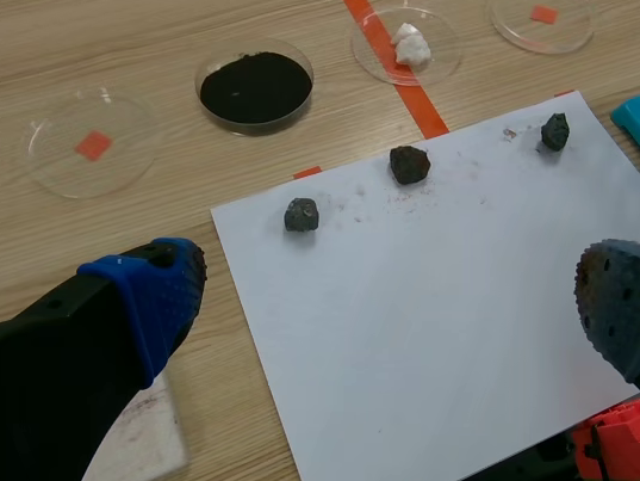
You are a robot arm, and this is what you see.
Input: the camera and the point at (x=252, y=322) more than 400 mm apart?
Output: No.
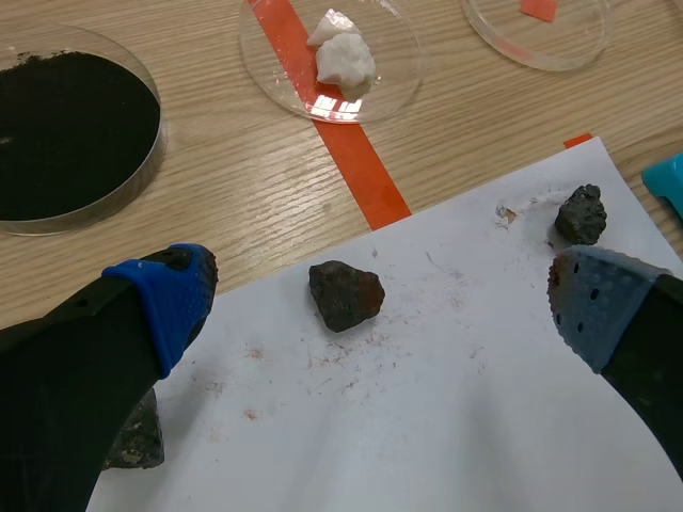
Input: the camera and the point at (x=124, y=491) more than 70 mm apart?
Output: Yes.
